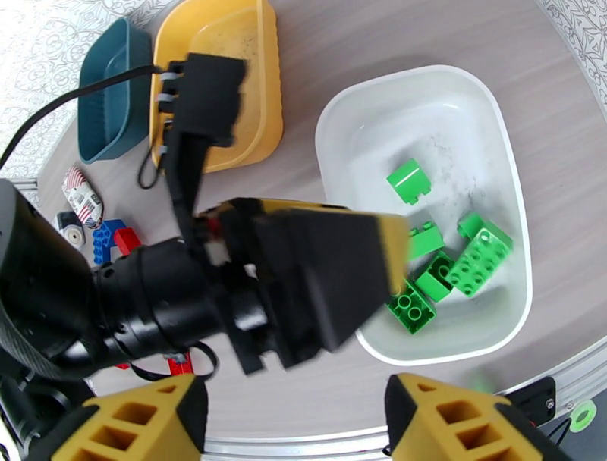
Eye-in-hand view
L/R of the yellow container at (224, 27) w.r.t. gripper: left
fingertips to the yellow container along approach axis: 388 millimeters
offset from gripper axis to the white tray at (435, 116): right 130 millimeters / up 59 millimeters
the white tray camera distance: 281 millimeters
